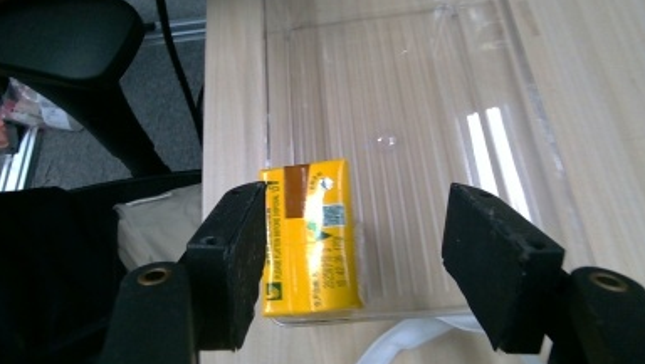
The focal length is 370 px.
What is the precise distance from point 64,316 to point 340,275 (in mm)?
272

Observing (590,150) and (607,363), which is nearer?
(607,363)

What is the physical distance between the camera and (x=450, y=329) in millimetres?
236

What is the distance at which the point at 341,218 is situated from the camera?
152mm

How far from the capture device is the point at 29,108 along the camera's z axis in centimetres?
106.4

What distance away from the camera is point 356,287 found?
14.4 cm

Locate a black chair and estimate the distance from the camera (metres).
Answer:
[56, 47], 0.293 metres

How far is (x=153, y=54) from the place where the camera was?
1.161 meters

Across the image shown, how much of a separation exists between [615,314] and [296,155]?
248 mm

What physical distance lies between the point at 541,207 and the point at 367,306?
0.464 feet

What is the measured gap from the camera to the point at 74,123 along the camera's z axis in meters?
1.070

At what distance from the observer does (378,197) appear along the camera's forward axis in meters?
0.273

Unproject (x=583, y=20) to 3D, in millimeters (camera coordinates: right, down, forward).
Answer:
(220, -136, 306)

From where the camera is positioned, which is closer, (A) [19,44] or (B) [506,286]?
(B) [506,286]

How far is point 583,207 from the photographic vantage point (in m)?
0.254

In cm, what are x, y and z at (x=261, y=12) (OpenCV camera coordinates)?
(-5.9, -16.3, 35.0)

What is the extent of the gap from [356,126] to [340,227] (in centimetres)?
16.0

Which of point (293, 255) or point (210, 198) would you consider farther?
point (210, 198)

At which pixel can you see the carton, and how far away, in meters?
(314, 239), 0.150 meters
